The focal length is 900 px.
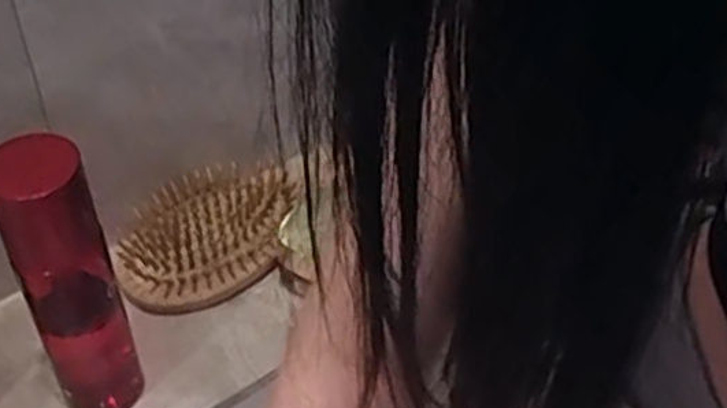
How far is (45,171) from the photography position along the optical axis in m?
0.386

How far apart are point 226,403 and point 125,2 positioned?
9.19 inches

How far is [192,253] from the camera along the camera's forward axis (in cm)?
55.9

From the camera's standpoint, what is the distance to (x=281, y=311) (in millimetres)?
552

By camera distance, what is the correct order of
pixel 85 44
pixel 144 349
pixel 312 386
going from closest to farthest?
pixel 312 386
pixel 85 44
pixel 144 349

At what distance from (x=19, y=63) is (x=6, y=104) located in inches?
0.99

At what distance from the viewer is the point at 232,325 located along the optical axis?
0.549m

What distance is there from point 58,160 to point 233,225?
19.3cm

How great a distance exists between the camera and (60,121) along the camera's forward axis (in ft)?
1.682

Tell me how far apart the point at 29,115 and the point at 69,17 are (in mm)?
63

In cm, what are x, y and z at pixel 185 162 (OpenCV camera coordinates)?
(-11.7, -2.7, 58.7)

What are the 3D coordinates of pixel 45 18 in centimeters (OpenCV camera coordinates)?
(-16.6, -9.7, 46.4)

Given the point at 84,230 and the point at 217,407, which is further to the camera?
the point at 217,407

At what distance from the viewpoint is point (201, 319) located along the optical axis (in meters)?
0.552

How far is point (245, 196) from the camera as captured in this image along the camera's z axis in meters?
0.584

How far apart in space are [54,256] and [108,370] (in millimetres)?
107

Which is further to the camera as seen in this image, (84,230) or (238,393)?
(238,393)

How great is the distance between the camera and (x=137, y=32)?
1.636ft

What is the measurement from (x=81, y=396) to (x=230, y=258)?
12.4 centimetres

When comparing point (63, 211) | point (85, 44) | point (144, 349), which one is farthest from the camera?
point (144, 349)

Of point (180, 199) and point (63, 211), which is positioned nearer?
point (63, 211)

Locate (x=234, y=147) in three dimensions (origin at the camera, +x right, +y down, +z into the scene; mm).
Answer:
(-87, -38, 605)

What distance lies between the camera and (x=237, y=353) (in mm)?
533
